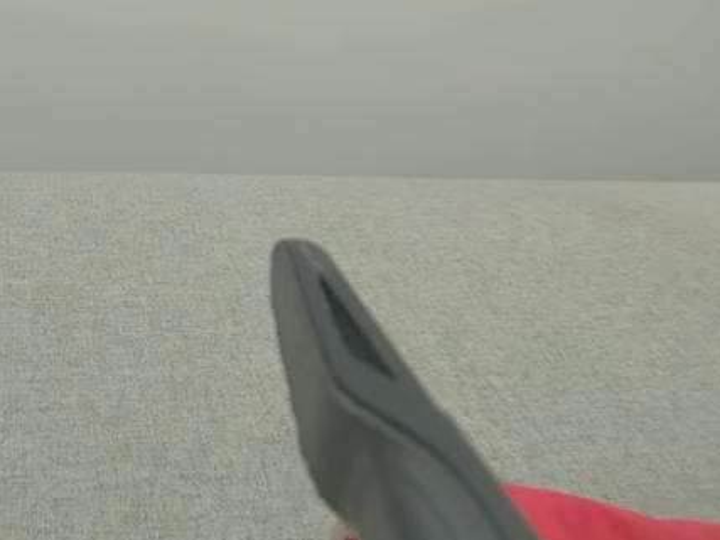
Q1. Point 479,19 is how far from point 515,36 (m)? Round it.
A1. ~0.03 m.

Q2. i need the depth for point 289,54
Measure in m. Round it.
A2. ~0.67 m.

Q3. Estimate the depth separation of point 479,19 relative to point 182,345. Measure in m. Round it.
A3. ~0.38 m.

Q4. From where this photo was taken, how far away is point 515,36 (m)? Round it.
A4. ~0.72 m.

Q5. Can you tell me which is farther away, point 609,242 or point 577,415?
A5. Point 609,242.

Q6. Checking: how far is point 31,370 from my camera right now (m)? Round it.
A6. ~0.28 m.

